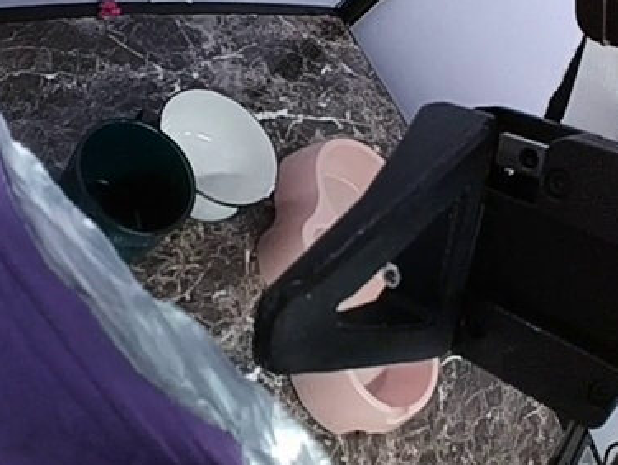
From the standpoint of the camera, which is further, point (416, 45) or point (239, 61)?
point (416, 45)

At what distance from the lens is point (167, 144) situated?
15.28 inches

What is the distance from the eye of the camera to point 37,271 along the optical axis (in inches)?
3.72

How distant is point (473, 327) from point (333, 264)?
70 mm

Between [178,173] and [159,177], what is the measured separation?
19mm

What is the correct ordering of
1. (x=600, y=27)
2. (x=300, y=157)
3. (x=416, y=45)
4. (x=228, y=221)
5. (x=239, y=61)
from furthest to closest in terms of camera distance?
1. (x=416, y=45)
2. (x=239, y=61)
3. (x=300, y=157)
4. (x=228, y=221)
5. (x=600, y=27)

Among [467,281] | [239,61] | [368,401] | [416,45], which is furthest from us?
[416,45]

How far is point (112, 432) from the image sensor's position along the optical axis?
0.09 metres

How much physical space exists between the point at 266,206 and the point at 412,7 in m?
0.47

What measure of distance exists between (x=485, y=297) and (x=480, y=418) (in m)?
0.54

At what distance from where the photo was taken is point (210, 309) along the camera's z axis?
0.46 metres

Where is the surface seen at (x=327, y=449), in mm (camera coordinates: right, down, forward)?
(19, 189, 472)

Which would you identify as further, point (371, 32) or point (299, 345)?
point (371, 32)

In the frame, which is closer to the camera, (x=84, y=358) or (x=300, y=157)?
(x=84, y=358)

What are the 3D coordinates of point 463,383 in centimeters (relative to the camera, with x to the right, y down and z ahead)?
(18.4, 17.5, 63.4)

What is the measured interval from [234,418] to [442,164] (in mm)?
68

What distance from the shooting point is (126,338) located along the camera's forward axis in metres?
0.10

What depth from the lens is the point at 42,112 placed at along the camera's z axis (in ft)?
1.39

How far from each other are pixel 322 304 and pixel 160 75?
48.0cm

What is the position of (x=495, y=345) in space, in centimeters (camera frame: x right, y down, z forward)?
(5.2, 3.1, 14.9)

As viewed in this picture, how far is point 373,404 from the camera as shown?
18.08 inches

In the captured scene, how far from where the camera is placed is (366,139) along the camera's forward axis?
0.71 meters

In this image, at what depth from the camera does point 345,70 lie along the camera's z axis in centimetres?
75.4
